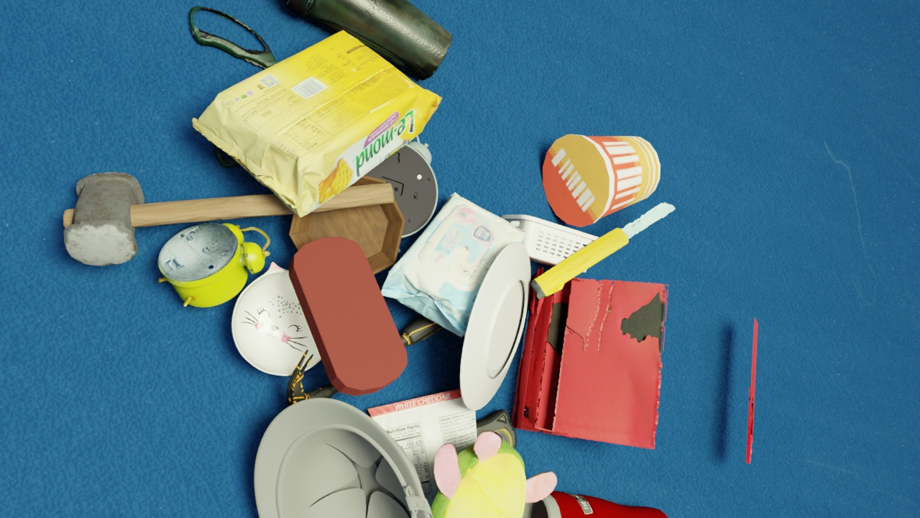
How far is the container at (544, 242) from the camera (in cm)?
88.8
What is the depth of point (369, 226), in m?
0.667
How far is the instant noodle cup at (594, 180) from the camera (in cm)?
92.1
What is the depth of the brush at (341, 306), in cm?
70.7
